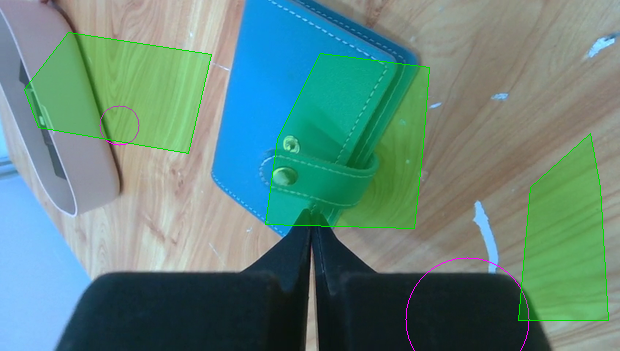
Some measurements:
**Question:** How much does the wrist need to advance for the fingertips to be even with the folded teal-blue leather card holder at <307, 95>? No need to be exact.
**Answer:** 25 millimetres forward.

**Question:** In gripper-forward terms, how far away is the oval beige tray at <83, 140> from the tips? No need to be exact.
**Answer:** Looks like 118 millimetres.

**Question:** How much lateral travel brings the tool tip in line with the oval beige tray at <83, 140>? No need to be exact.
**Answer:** Should be 207 millimetres to the left.

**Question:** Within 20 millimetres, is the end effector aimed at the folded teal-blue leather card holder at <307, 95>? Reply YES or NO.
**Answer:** NO.

